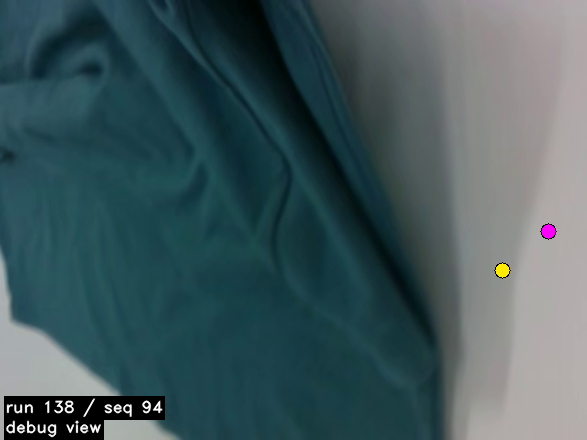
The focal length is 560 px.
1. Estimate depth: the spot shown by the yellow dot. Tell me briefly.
8.8 inches or so.
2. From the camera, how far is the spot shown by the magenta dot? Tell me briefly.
About 8.1 inches from the camera.
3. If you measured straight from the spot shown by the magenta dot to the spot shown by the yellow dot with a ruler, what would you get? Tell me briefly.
The distance is about 1.0 inches.
